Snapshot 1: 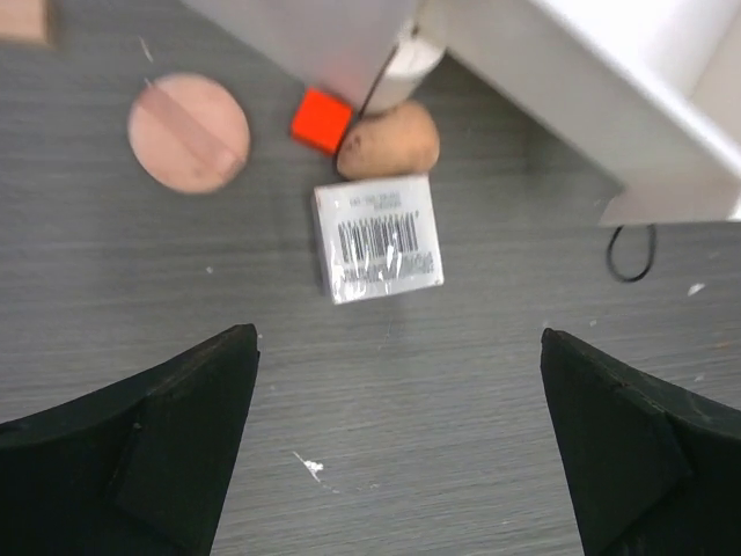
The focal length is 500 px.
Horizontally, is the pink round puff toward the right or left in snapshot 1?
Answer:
Left.
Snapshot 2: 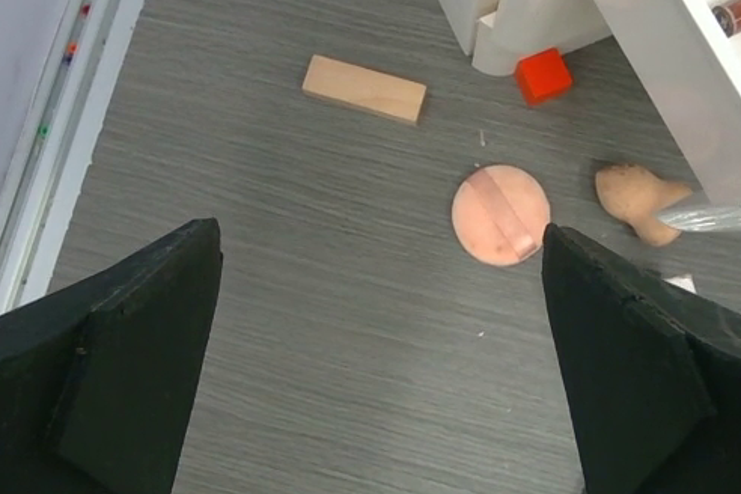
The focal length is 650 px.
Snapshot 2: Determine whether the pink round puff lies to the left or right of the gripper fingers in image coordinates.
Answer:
Right.
